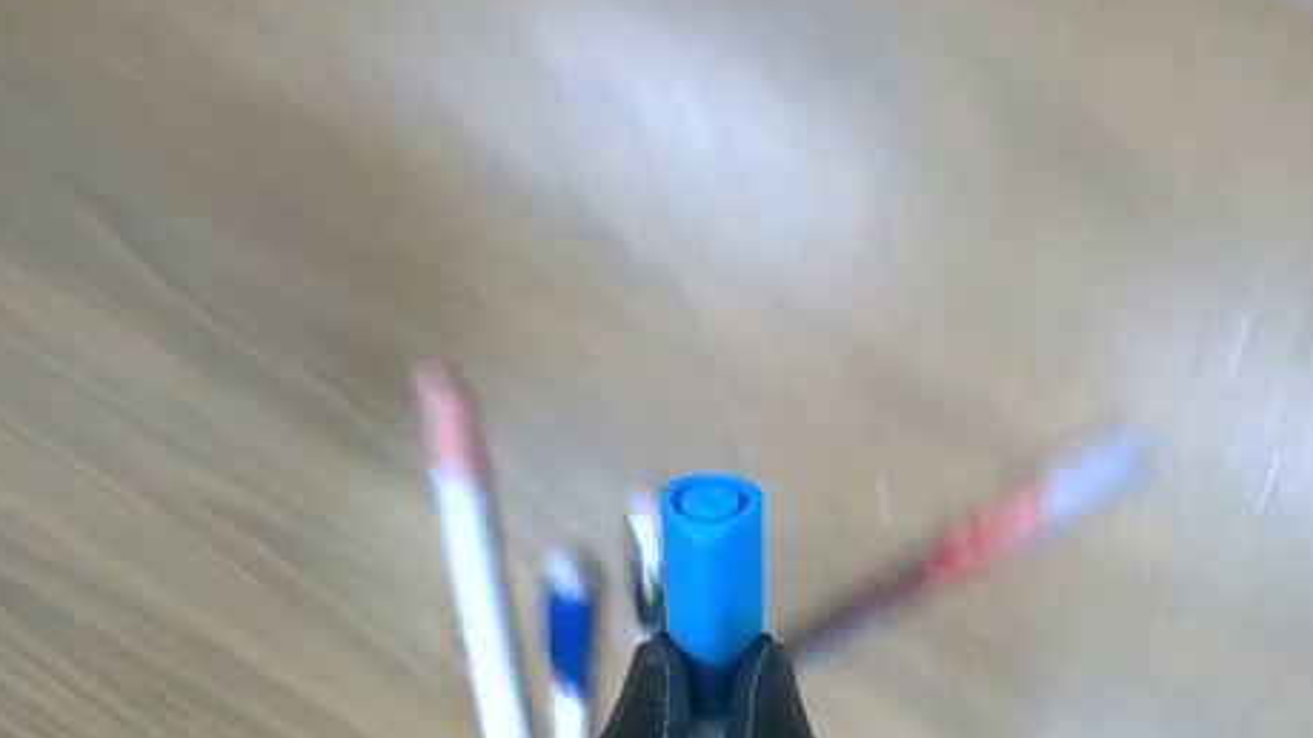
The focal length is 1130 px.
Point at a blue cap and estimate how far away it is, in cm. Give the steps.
Position in the image: (713, 516)
Opposite edges: (664, 597), (764, 594)
Apparent span = sqrt((764 - 664)^2 + (597 - 594)^2) = 100 px
True span: about 1.2 cm
Distance from the camera = focal length * true span / apparent span = 1130 * 1.2 / 100 = 13.6 cm
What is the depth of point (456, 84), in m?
0.319
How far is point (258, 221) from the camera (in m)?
0.337
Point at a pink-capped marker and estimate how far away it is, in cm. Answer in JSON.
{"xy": [447, 407], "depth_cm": 32.9}
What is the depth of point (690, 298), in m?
0.317
